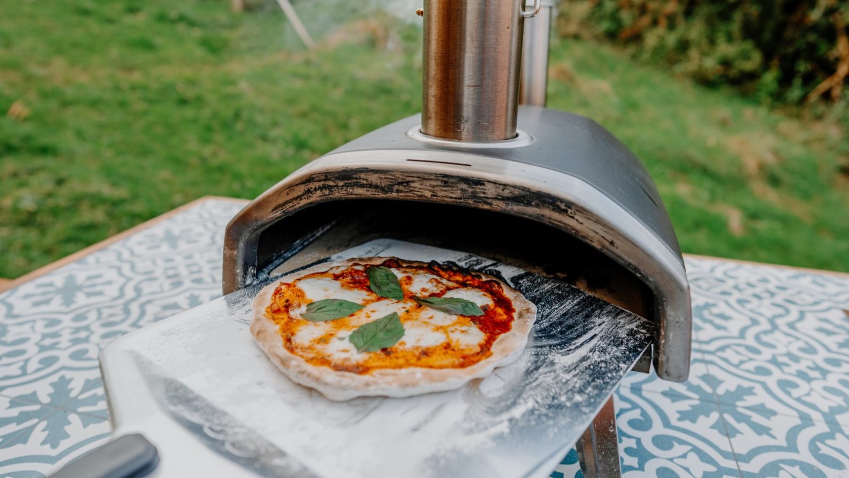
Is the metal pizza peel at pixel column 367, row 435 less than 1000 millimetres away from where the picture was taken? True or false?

True.

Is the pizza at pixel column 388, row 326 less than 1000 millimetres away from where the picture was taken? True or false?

True.

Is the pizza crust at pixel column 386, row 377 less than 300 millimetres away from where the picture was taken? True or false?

False.

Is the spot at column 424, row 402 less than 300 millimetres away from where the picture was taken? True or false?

False.

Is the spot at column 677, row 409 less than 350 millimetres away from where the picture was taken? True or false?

False.

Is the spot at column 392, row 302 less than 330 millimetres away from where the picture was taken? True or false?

False.

